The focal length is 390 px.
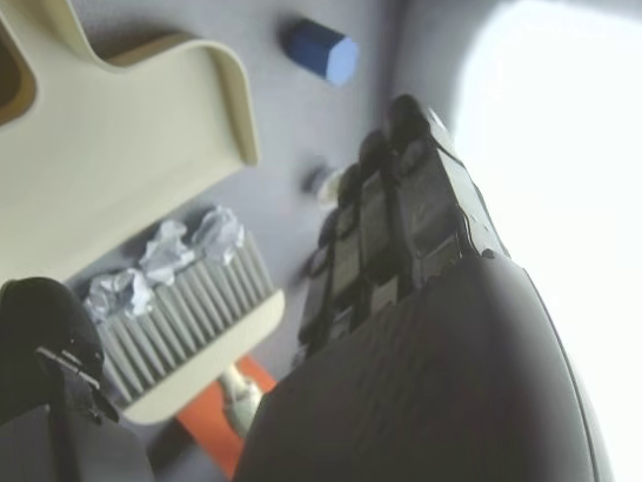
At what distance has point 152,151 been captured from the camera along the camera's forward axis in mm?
234

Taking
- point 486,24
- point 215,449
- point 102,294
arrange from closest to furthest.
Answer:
point 102,294, point 486,24, point 215,449

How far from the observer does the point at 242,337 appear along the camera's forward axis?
13.62 inches

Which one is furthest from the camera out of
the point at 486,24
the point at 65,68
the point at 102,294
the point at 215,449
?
the point at 215,449

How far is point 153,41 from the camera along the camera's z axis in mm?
203

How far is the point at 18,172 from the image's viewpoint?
18.6 centimetres

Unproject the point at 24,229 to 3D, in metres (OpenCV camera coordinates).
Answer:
(-0.148, -0.005, 0.200)

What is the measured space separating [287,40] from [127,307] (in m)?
0.205

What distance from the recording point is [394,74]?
39.0 cm

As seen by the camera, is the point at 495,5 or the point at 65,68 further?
the point at 495,5

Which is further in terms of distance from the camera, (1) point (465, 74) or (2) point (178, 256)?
(1) point (465, 74)

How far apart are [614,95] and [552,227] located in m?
0.138

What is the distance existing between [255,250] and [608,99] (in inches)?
11.82

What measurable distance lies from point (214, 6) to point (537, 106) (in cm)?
24.9

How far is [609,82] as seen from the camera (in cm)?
26.1

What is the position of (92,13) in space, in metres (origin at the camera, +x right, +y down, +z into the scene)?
(-0.101, -0.100, 0.181)

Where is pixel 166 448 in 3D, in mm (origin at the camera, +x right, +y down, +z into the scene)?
(-177, 238, 437)

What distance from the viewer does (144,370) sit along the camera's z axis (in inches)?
11.42

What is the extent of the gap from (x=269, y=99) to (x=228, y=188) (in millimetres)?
71

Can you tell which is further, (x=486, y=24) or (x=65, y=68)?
(x=486, y=24)

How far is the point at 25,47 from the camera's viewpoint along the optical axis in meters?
0.165

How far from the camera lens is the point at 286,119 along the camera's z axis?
12.18 inches

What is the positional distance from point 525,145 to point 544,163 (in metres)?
0.024
